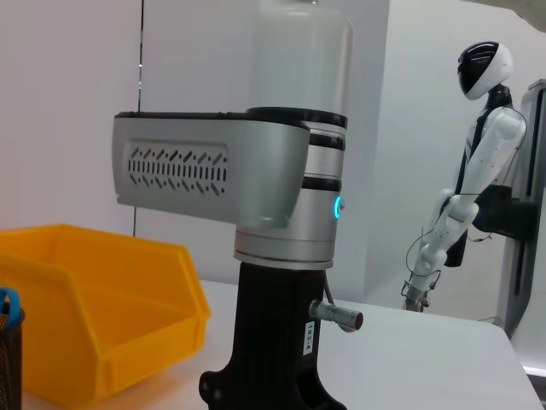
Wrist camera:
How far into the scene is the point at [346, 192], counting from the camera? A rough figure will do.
About 0.80 m.

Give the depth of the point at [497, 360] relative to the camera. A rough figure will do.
About 0.59 m.

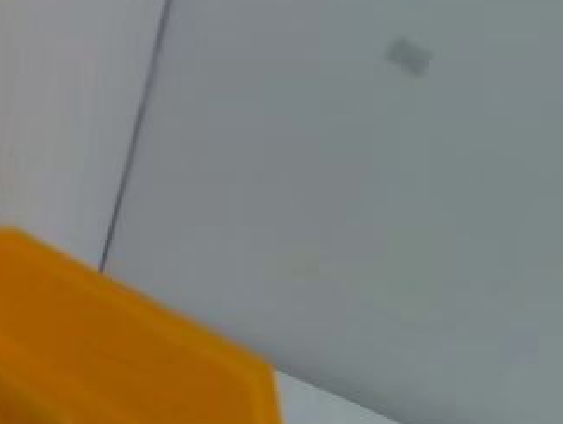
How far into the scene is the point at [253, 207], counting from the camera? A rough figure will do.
About 0.84 m.

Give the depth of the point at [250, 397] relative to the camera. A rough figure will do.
About 0.48 m.

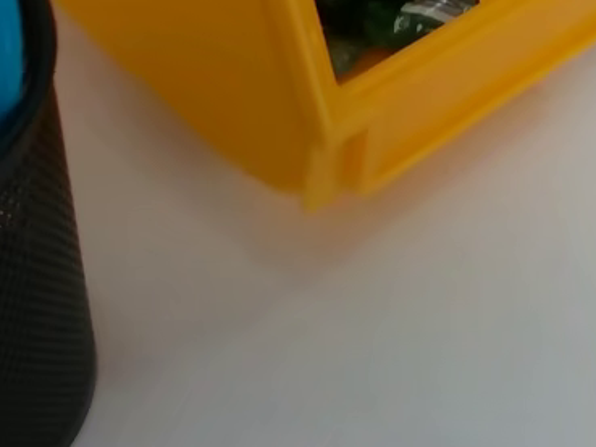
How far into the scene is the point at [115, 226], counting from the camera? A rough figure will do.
About 0.26 m.

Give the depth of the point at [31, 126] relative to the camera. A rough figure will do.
About 0.14 m.

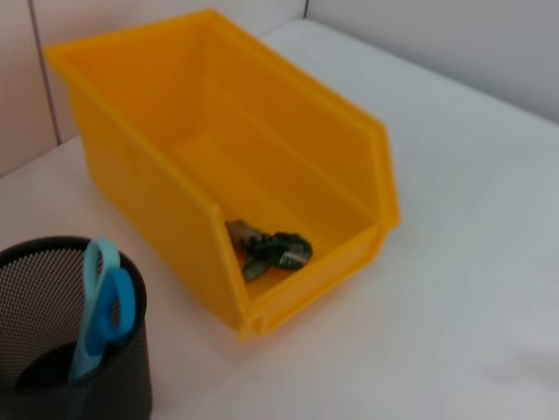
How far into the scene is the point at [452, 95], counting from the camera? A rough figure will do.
About 0.60 m.

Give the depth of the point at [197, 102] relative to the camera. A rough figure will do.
About 0.46 m.

